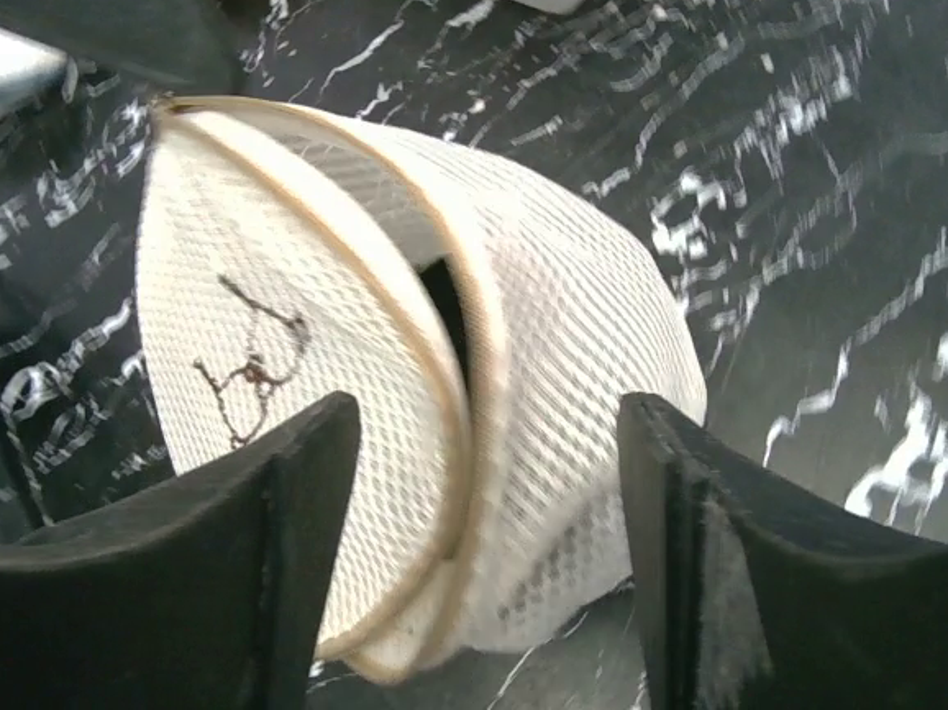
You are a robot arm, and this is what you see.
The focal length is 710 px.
required lateral move for the bag near column 328, row 218: Left.
depth to the bag near column 328, row 218: 16.7cm.
